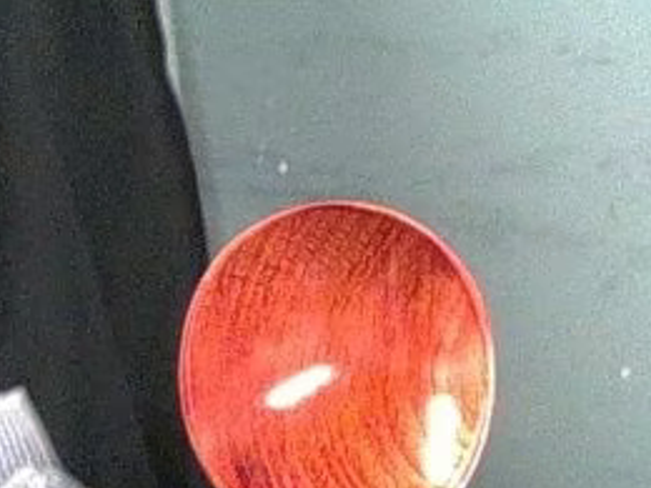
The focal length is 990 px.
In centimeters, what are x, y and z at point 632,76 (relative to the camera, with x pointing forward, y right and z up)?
(70.4, 21.2, 11.5)

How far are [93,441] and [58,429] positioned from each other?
41 millimetres

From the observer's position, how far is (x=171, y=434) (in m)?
1.00

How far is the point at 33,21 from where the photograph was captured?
86.2cm

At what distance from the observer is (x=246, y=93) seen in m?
0.91

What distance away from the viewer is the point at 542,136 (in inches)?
29.72

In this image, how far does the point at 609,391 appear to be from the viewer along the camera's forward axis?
78.1cm

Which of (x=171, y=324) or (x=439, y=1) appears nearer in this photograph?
(x=439, y=1)

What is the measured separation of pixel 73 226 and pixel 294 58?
0.854 ft

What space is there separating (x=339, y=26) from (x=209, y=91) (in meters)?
0.16

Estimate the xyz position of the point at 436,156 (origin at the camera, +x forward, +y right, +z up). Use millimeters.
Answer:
(814, 89, 69)

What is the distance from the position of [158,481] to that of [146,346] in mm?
154

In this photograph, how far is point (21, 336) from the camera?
924mm

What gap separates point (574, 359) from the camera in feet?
2.60

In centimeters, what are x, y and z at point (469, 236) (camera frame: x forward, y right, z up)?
(81.6, 11.7, 0.5)

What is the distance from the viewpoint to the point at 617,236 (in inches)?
29.21

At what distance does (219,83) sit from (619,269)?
0.40 meters

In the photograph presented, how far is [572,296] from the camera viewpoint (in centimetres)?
77.7

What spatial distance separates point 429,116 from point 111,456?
1.601 ft
